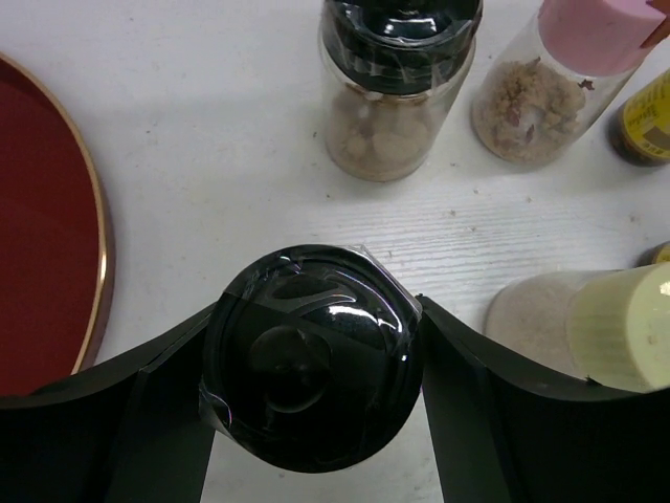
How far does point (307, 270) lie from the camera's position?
0.115m

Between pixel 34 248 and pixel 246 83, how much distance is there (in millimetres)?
160

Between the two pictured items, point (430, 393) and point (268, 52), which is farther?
point (268, 52)

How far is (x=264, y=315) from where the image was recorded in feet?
0.355

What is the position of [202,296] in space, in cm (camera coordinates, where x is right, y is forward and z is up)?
(-7.6, 23.1, -2.3)

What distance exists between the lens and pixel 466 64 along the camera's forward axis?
163mm

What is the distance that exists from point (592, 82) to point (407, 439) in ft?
0.620

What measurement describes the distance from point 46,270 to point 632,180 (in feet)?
1.132

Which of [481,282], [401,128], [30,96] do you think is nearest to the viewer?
[401,128]

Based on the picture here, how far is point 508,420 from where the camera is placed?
6.5 centimetres

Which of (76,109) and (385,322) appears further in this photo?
(76,109)

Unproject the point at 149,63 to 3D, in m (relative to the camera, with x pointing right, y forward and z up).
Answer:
(-0.121, 0.262, 0.123)

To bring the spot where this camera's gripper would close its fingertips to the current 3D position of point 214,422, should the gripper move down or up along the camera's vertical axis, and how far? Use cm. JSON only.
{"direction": "down", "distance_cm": 2.4}

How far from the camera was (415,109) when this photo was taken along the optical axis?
6.66 inches

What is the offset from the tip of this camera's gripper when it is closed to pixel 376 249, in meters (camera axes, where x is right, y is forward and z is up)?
(0.027, 0.086, 0.022)

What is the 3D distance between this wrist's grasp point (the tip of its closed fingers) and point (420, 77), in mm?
92

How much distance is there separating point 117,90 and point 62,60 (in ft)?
0.149

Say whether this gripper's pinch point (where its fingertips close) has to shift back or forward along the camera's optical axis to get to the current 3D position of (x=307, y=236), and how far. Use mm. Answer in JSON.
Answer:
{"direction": "forward", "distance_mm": 88}

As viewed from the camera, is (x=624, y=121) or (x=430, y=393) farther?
(x=624, y=121)

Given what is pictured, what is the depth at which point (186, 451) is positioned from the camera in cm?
10.0

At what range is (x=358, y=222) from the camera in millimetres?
238

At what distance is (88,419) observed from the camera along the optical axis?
0.203ft

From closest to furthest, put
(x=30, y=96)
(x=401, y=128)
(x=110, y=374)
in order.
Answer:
(x=110, y=374), (x=401, y=128), (x=30, y=96)

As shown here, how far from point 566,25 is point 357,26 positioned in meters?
0.086

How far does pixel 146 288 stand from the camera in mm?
233

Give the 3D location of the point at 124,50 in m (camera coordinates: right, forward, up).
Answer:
(-0.138, 0.264, 0.133)

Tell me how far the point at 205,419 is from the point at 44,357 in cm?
17.1
